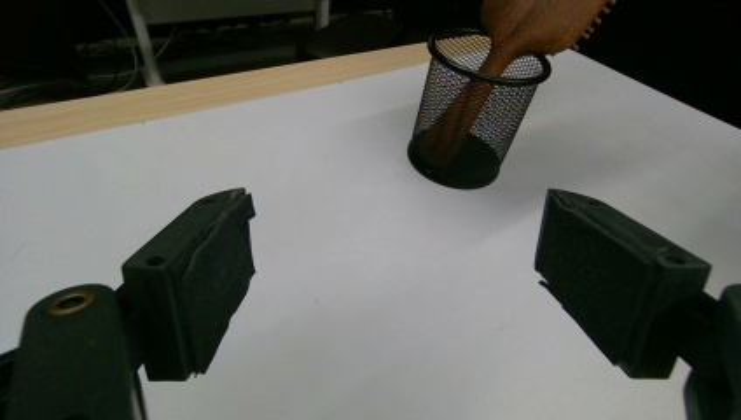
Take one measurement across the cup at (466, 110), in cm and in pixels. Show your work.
Real size ~ 7.5 cm
Endpoints: (423, 93), (515, 130)
Apparent size = sqrt((515 - 423)**2 + (130 - 93)**2) = 99 px
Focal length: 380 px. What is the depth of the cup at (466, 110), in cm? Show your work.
Depth = focal length * real size / apparent size = 380 * 7.5 / 99 = 28.8 cm
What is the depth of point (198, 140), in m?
0.318
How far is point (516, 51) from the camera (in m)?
0.285
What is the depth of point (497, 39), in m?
0.288
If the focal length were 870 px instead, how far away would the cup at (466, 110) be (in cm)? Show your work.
Depth = focal length * real size / apparent size = 870 * 7.5 / 99 = 65.9 cm
